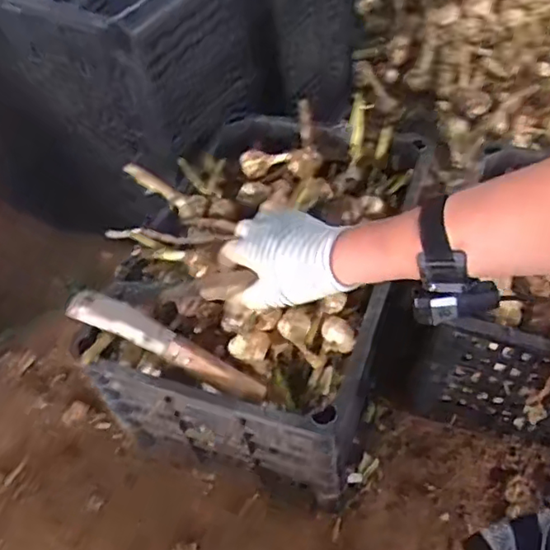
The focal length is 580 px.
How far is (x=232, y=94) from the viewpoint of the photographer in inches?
33.48

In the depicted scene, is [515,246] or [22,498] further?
[22,498]

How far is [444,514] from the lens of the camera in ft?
2.268

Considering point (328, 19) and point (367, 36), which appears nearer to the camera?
point (328, 19)

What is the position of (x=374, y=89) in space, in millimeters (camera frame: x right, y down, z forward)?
(203, -377, 1181)

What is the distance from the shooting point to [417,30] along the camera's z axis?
1243 millimetres

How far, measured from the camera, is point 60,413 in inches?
32.19

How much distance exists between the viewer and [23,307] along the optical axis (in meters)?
0.949

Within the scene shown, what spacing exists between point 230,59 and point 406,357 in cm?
51.0

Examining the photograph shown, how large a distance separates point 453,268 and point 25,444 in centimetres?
63.1

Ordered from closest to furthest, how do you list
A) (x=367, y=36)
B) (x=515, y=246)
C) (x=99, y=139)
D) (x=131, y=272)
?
(x=515, y=246)
(x=131, y=272)
(x=99, y=139)
(x=367, y=36)

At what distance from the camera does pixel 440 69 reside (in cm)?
115.9

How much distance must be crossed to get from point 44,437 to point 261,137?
1.702 ft

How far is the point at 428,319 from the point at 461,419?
315 millimetres

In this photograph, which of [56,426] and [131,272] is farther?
[56,426]

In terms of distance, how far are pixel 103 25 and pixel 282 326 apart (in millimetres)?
374

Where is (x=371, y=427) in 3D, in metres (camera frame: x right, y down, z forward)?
(0.125, 0.198, 0.753)

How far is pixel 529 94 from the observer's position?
110.4cm

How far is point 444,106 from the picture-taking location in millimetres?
1103

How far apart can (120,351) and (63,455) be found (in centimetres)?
23.9

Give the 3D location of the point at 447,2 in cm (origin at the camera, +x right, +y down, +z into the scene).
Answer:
(35.9, -56.6, 120.6)

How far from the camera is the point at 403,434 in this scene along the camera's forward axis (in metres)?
0.753

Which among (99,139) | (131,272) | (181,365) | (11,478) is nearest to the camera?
(181,365)
